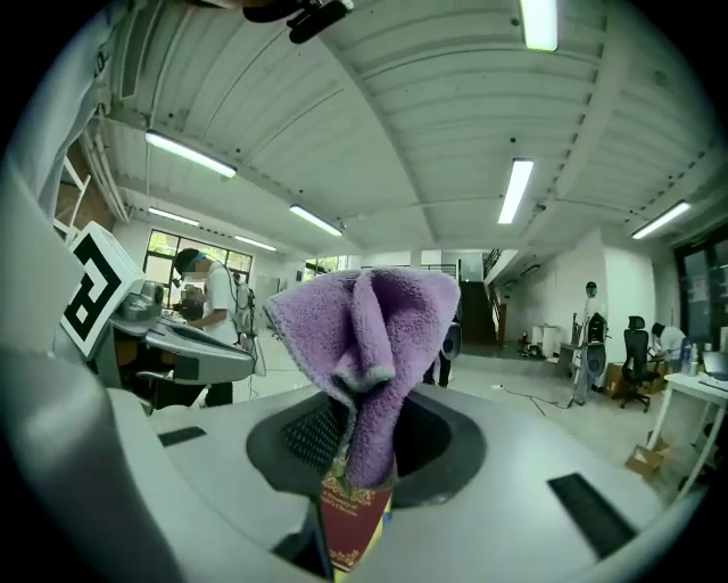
Q1. At what distance from the camera does the surface at (387,320) appear? Answer in a sentence.
A1. The distance between the lens and the surface at (387,320) is 0.1 meters.

Q2. Can you tell how far the surface at (419,189) is from the camera? Answer in a sentence.
A2. Along the camera's viewing axis, the surface at (419,189) is 2.5 meters out.

Q3. Assess if the surface at (504,248) is at a larger distance from the camera than the cloth at (364,343). Answer yes or no.
A3. yes

Q4. Let me check the distance from the cloth at (364,343) to the surface at (433,215). Answer in a sentence.
A4. The distance separating the cloth at (364,343) and the surface at (433,215) is roughly 3.8 meters.

Q5. Which of the surface at (394,170) and the surface at (433,215) is at the greater distance from the camera? Answer in a sentence.
A5. Of the pair the surface at (394,170) and the surface at (433,215), the one farther out is the surface at (433,215).

